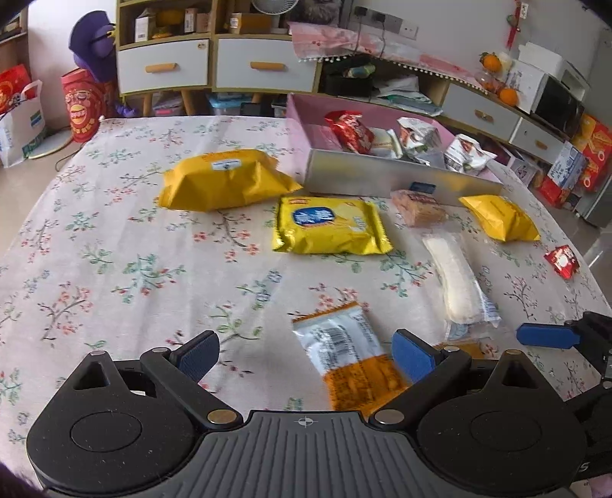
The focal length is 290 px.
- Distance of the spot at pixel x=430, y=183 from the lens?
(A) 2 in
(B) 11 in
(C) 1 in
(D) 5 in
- B
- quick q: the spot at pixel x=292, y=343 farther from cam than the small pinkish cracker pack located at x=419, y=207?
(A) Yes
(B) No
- B
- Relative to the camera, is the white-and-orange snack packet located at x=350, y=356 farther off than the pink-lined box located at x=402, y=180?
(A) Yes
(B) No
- B
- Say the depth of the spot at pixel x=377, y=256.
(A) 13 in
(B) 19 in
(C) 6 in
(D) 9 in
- D
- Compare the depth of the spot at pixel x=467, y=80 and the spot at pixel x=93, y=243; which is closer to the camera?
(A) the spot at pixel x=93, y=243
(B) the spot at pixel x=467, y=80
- A
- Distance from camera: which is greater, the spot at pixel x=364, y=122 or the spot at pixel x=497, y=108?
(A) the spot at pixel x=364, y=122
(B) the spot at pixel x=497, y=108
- B
